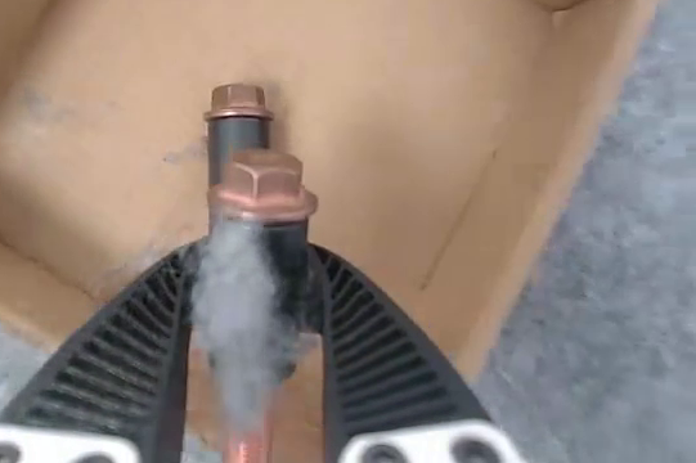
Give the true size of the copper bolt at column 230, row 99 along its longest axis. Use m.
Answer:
0.017 metres or so.
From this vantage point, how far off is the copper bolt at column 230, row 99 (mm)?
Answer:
181 millimetres from the camera.
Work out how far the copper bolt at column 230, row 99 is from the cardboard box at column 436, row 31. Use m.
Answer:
Around 0.080 metres, point to point.
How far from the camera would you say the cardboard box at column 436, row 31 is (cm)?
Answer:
Somewhere near 20.8 centimetres.
